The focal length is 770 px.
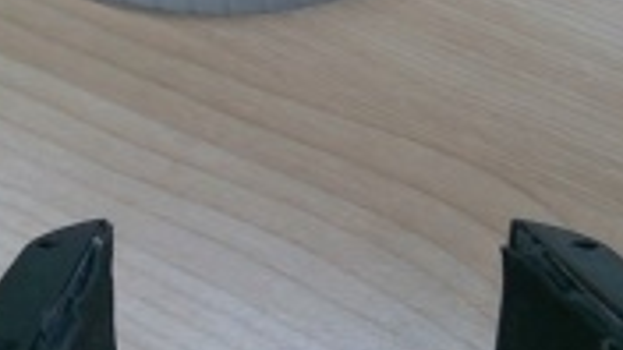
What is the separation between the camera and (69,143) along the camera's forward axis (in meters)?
0.195

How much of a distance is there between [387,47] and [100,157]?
3.31 inches

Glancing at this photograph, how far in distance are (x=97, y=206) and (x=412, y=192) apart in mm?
77

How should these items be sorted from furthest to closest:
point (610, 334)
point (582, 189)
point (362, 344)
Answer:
point (582, 189) → point (362, 344) → point (610, 334)

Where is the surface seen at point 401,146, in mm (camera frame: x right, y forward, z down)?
(22, 200, -7)

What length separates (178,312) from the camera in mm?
170

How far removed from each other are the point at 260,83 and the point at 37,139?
61 mm

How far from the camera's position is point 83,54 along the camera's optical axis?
0.696ft

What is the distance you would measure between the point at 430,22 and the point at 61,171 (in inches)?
4.33

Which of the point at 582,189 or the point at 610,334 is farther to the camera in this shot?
the point at 582,189

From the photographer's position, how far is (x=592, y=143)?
20.4cm

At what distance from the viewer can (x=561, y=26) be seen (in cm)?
22.6

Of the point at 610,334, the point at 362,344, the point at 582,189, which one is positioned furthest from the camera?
the point at 582,189

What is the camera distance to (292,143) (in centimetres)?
19.9

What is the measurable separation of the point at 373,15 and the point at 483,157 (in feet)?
0.180

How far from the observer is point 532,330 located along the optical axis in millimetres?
94

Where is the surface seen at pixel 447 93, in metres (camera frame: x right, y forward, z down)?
(0.035, 0.210, -0.021)

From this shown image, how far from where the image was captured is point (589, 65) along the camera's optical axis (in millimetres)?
219

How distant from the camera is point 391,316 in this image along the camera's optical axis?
0.173 metres

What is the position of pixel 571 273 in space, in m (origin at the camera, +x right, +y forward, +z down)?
(0.029, 0.089, 0.011)

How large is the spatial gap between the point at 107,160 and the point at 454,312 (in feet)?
0.303

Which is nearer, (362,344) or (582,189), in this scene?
(362,344)
